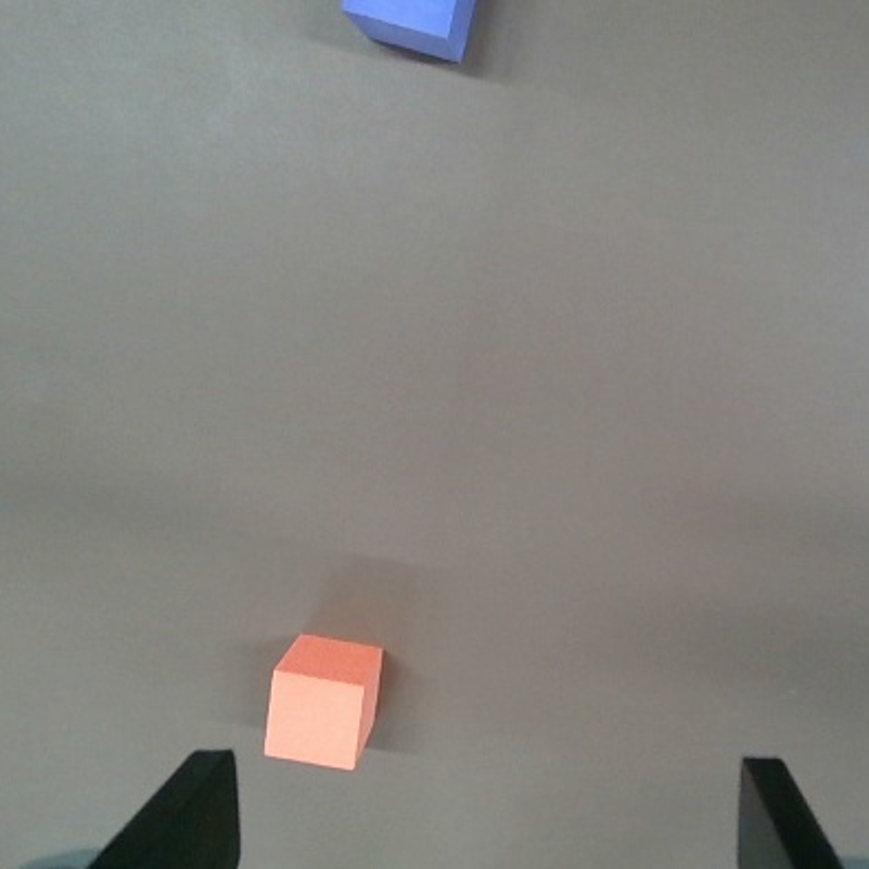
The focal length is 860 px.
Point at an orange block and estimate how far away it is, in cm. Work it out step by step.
Location: (323, 678)
Opposite edges: (311, 761), (334, 639)
Size in the image = sqrt((334 - 311)**2 + (761 - 639)**2) = 124 px
Actual size ~ 8.2 cm
Depth = focal length * actual size / size in the image = 860 * 8.2 / 124 = 56.9 cm
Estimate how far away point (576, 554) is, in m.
0.589
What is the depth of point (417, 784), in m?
0.634
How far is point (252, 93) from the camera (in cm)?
52.1
